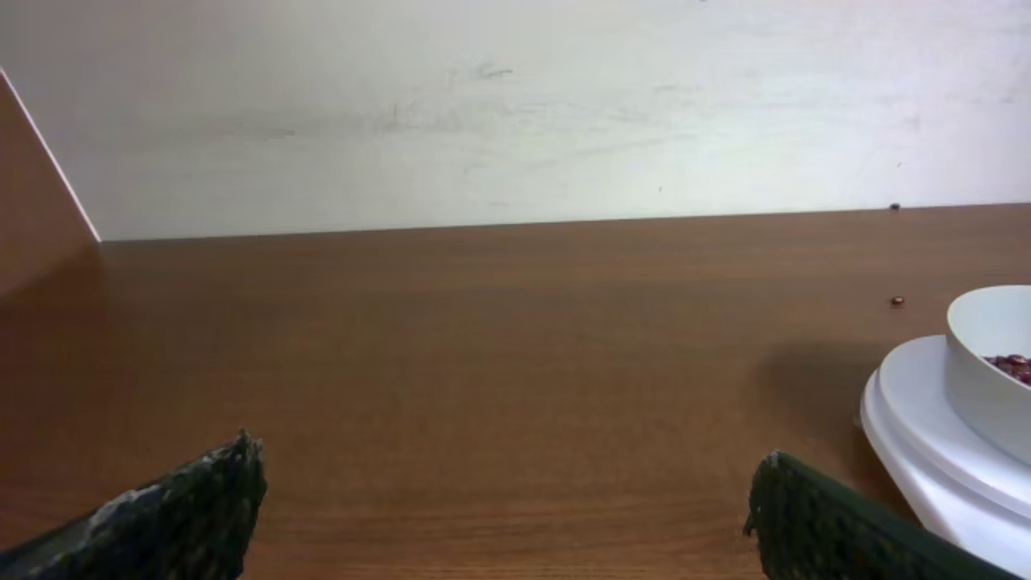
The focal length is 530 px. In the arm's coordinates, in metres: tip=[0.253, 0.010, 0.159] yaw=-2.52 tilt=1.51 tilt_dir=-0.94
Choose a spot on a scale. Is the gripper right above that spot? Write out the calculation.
Scale: at (964, 484)
Where the gripper would land: below the image
Offset right in the image: about 0.205 m
Offset up in the image: about 0.104 m
Image right, in the arm's axes = (cos(yaw), sin(yaw)) = (cos(-2.52), sin(-2.52)) = (-0.813, -0.582)
Image up, in the arm's axes = (-sin(yaw), cos(yaw)) = (0.582, -0.813)
Move = offset right * image right + offset up * image up = 0.205 * (-0.813, -0.582) + 0.104 * (0.582, -0.813) = (-0.106, -0.204) m
New position = tip + move = (0.253, 0.010) + (-0.106, -0.204) = (0.147, -0.194) m
Distance to move = sqrt((-0.106)^2 + (-0.204)^2) = 0.230 m
Lined up (within 0.02 m)? 0.230 >= 0.02, so no
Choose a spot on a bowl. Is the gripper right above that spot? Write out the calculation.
Bowl: at (989, 313)
Where the gripper would land: below the image
Offset right in the image: about 0.263 m
Offset up in the image: about 0.185 m
Image right, in the arm's axes = (cos(yaw), sin(yaw)) = (cos(-2.52), sin(-2.52)) = (-0.813, -0.582)
Image up, in the arm's axes = (-sin(yaw), cos(yaw)) = (0.582, -0.813)
Move = offset right * image right + offset up * image up = 0.263 * (-0.813, -0.582) + 0.185 * (0.582, -0.813) = (-0.106, -0.303) m
New position = tip + move = (0.253, 0.010) + (-0.106, -0.303) = (0.147, -0.293) m
Distance to move = sqrt((-0.106)^2 + (-0.303)^2) = 0.321 m
Lined up (within 0.02 m)? 0.321 >= 0.02, so no
